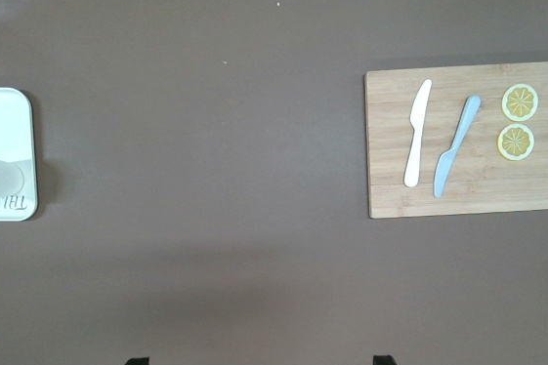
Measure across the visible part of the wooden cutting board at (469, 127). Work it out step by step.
Actual span: about 23.9 cm
Edges: (466, 66), (474, 212)
Span in pixels = sqrt((474 - 466)^2 + (212 - 66)^2) = 146 px
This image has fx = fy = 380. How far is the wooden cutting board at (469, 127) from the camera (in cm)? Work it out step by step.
Depth = focal length * actual span / span in pixels = 380 * 23.9 / 146 = 62.2 cm
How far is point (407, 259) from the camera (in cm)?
65.1
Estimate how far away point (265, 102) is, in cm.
62.7
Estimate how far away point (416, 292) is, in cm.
65.7
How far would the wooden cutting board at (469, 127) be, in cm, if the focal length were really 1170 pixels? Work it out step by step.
Depth = focal length * actual span / span in pixels = 1170 * 23.9 / 146 = 191.5 cm
